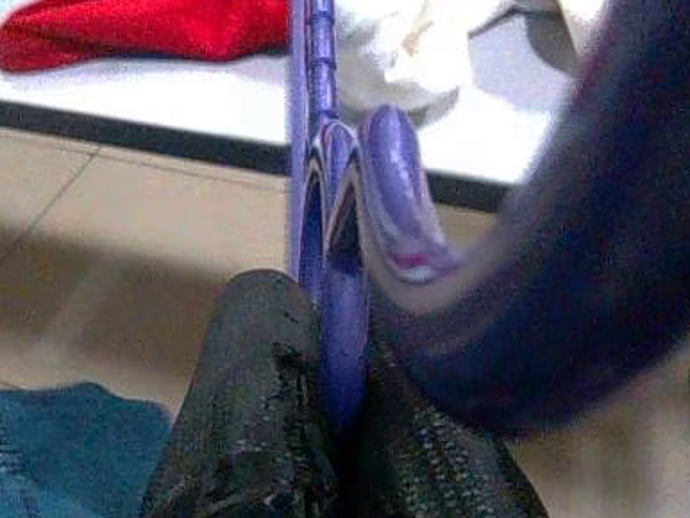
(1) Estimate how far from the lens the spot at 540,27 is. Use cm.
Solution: 34.3 cm
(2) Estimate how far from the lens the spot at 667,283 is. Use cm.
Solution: 4.7 cm
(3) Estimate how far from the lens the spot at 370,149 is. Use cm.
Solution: 6.9 cm
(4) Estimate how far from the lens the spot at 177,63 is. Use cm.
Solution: 33.2 cm
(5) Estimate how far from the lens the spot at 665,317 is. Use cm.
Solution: 4.9 cm
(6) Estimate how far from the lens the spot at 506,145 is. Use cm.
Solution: 29.1 cm
